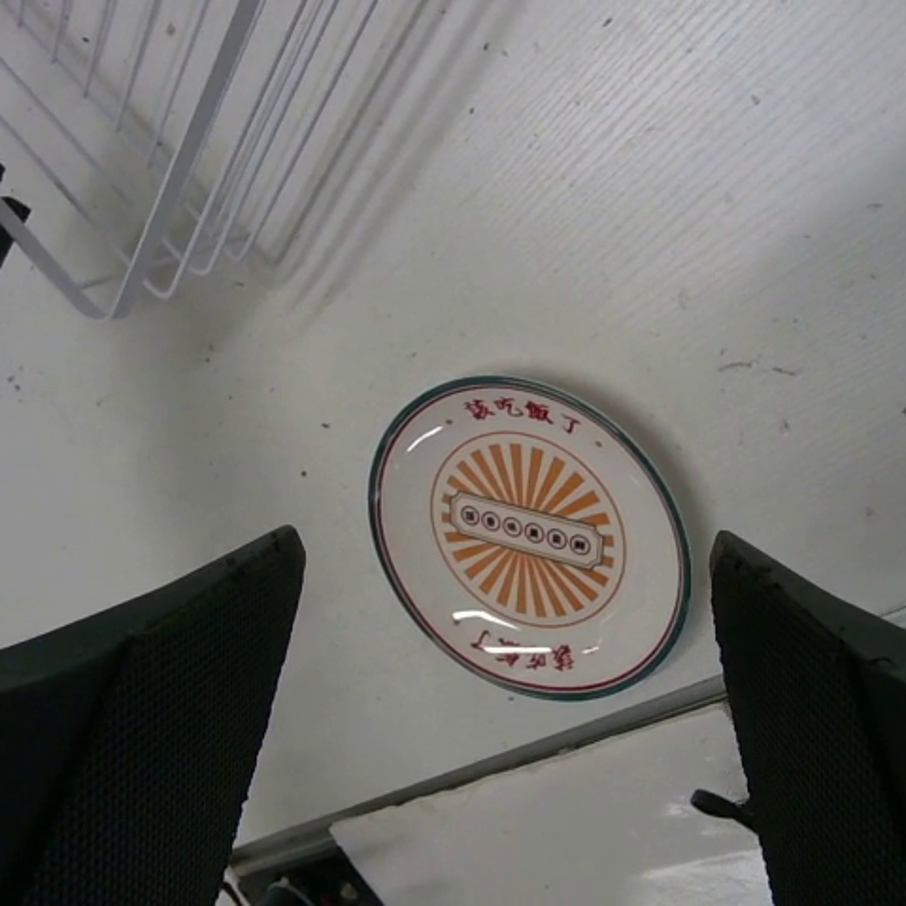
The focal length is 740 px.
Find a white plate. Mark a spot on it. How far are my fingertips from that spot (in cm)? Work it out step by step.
Where the fingertips would meet: at (503, 546), depth ≈ 14.9 cm
White plate: at (527, 529), depth ≈ 42.3 cm
Ahead = object depth − fingertip depth = 42.3 − 14.9 = 27.4 cm
Right of the fingertips ≈ 0.2 cm
Down from the fingertips ≈ 2.1 cm
Distance = √(ahead² + right² + down²) = √(27.4² + 0.2² + 2.1²) = 27.5 cm
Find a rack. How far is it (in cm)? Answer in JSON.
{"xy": [167, 121], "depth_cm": 44.5}
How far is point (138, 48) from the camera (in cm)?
43.4
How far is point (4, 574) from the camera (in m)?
0.75
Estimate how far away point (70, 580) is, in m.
0.69
